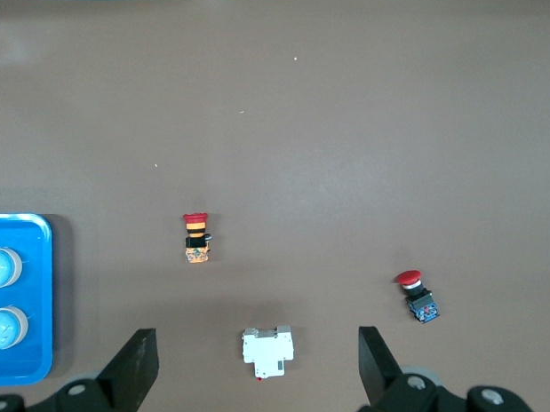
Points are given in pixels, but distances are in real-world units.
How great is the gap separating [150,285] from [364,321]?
1.173 ft

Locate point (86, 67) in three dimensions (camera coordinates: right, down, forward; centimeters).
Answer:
(-31.4, -23.0, 57.4)

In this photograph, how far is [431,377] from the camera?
0.561m

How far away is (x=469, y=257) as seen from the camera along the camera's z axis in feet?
1.858

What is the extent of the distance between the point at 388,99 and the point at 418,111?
0.175ft

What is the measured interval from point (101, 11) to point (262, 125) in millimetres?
332

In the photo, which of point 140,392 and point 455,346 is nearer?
point 140,392

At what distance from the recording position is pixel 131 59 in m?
0.575

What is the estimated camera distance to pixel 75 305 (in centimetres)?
56.2

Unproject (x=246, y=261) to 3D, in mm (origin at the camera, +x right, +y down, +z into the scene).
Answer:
(-46, 91, 566)

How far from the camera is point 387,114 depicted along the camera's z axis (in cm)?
57.3

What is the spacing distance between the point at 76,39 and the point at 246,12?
0.941 feet

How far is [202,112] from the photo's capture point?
22.54 inches

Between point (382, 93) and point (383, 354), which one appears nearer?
point (383, 354)

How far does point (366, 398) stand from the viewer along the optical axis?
1.838 ft

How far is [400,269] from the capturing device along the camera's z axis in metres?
0.566

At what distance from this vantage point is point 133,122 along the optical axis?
1.876ft

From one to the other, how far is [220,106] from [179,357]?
420 millimetres

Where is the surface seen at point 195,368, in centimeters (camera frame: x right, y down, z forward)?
(-12.9, 26.7, 56.0)

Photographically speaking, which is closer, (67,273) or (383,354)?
(383,354)

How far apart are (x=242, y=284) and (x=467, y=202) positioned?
0.401 m
